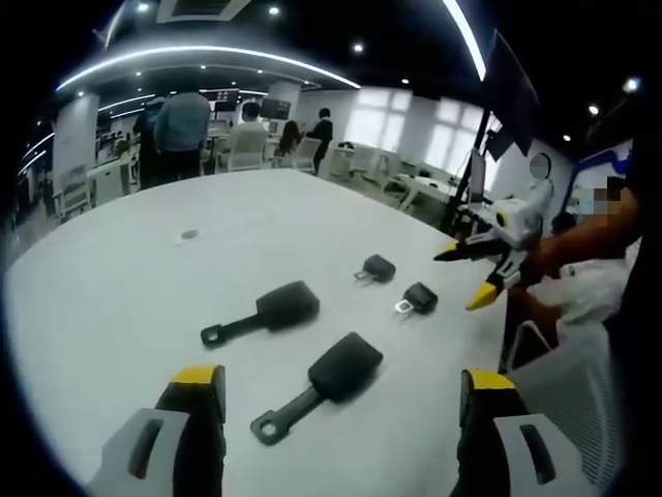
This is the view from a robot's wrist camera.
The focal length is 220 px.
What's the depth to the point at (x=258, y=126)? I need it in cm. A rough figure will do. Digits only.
216
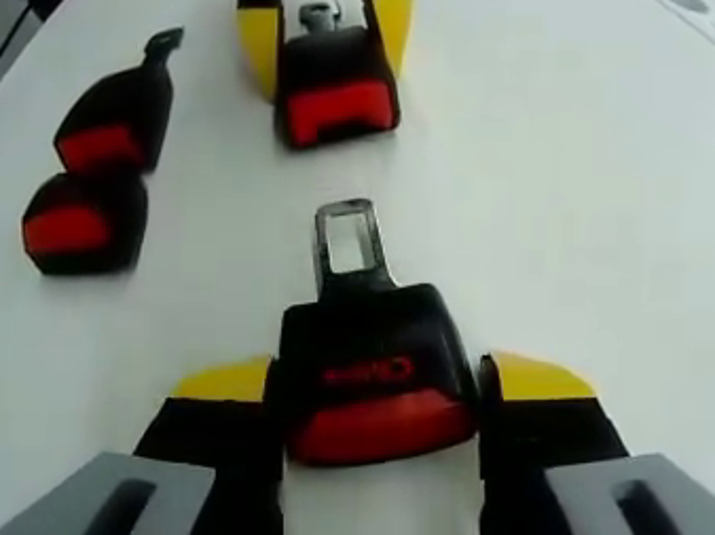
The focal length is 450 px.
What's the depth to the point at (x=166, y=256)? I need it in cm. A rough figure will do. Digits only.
17
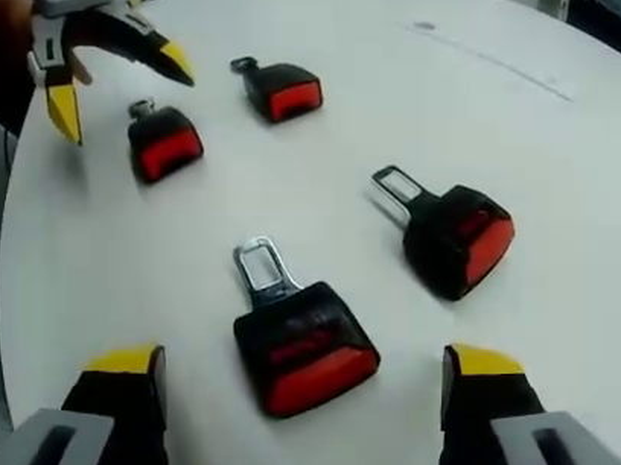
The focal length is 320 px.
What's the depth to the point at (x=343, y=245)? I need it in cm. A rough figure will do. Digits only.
18
